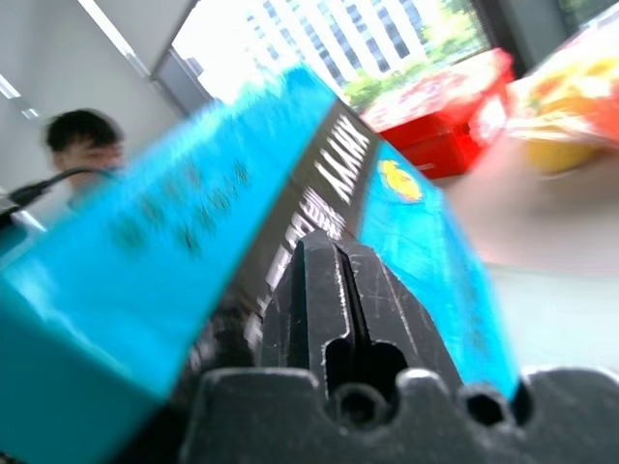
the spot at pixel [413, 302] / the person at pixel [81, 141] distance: 1072 millimeters
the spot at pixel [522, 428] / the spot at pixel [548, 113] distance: 332 millimeters
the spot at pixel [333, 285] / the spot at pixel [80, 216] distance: 63 millimeters
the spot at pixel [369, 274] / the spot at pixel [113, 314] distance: 56 millimeters
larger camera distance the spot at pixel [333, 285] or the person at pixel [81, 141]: The person at pixel [81, 141]
